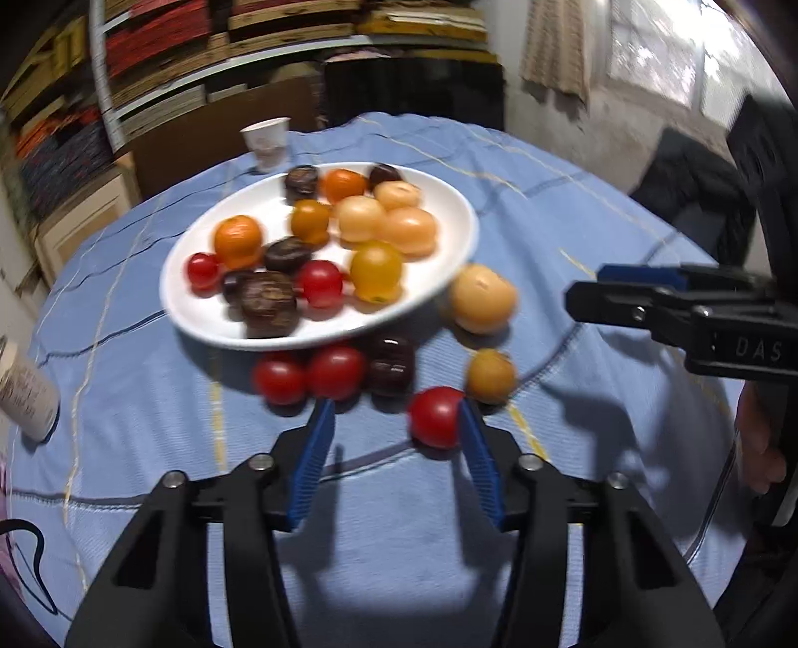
Input: Width across the pale round fruit at [482, 299], please. Answer in m.
Output: 0.04 m or so.
Input: Say which is more distant from the camera: the paper cup or the dark fruit at [392, 364].
Output: I'd go with the paper cup.
Input: Camera-wise, the white plate or the small yellow fruit at [492, 377], which is closer?
Output: The small yellow fruit is nearer the lens.
